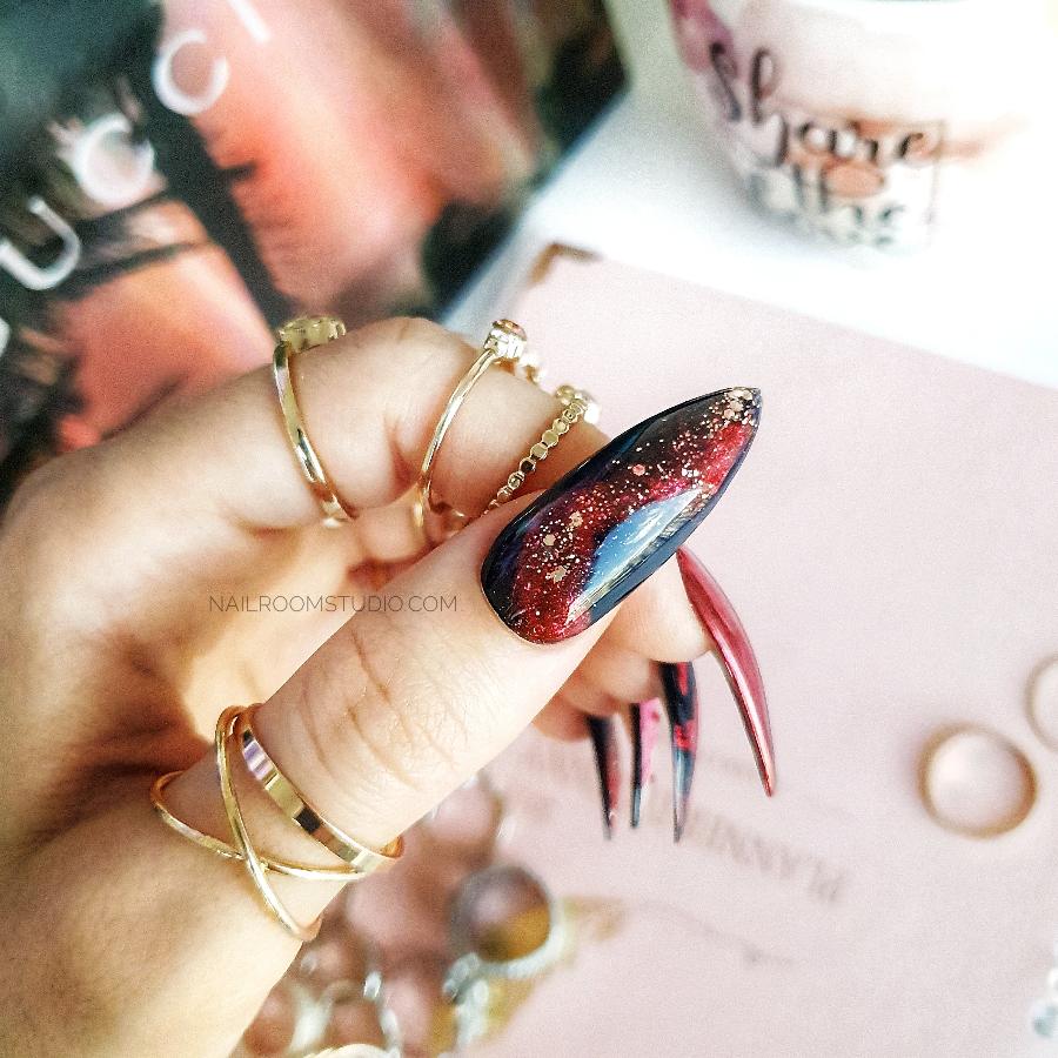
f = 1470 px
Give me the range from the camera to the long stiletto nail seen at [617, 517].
The distance from the camera to the long stiletto nail seen at [617, 517] comes out to 14.1 centimeters.
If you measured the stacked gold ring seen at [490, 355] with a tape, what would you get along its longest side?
Measured along its longest side, the stacked gold ring seen at [490, 355] is about 2.4 centimeters.
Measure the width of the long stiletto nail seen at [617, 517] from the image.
The span of the long stiletto nail seen at [617, 517] from edge to edge is 1.2 centimeters.
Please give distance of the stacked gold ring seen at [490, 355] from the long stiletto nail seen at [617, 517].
The direct distance between the stacked gold ring seen at [490, 355] and the long stiletto nail seen at [617, 517] works out to 3.0 centimeters.
